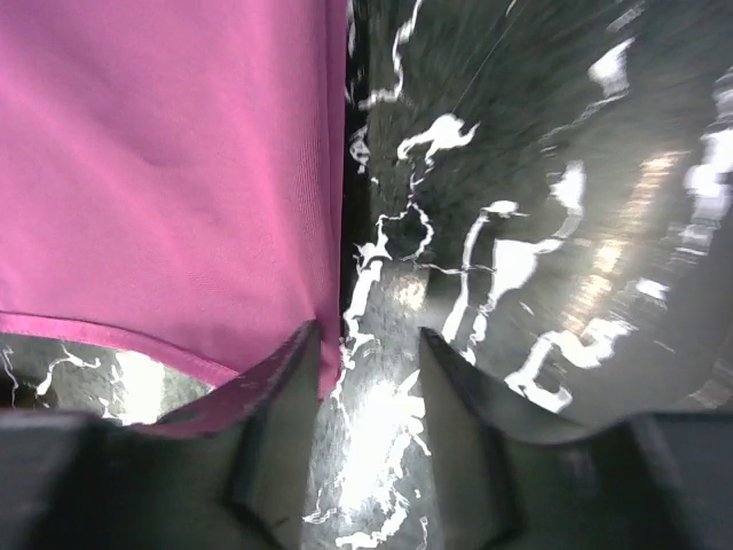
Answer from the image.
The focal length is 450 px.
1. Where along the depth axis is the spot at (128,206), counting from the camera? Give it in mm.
Looks like 163 millimeters.
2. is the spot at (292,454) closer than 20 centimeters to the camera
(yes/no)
Yes.
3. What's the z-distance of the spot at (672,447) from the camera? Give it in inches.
Close to 1.3 inches.
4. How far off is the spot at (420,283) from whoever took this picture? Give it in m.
0.160 meters, roughly.
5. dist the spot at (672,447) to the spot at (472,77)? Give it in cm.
The distance is about 11.7 centimeters.
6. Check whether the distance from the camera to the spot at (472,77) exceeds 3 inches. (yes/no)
Yes.
